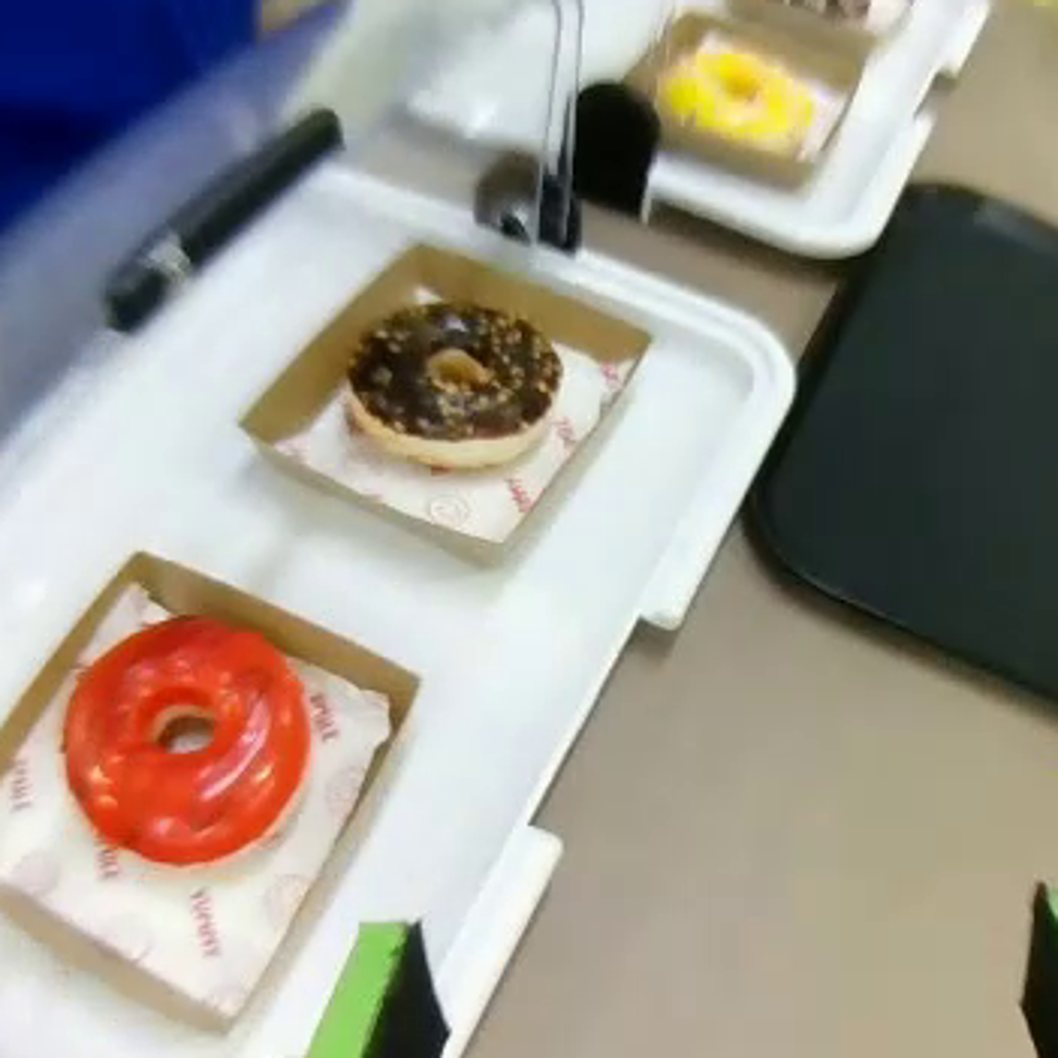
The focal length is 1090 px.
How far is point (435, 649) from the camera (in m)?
0.418
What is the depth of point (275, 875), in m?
0.355
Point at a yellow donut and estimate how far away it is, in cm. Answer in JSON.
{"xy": [730, 94], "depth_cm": 60.8}
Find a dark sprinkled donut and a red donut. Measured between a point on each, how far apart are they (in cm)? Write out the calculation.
Dark sprinkled donut: pixel (444, 372), depth ~ 46.0 cm
Red donut: pixel (161, 797), depth ~ 33.7 cm
Offset across the image ~ 18.0 cm
Depth offset = 46.0 - 33.7 = 12.3 cm
Total distance = sqrt(offset across the image**2 + depth offset**2) = sqrt(18.0**2 + 12.3**2) = 21.8 cm
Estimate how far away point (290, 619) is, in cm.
38.3
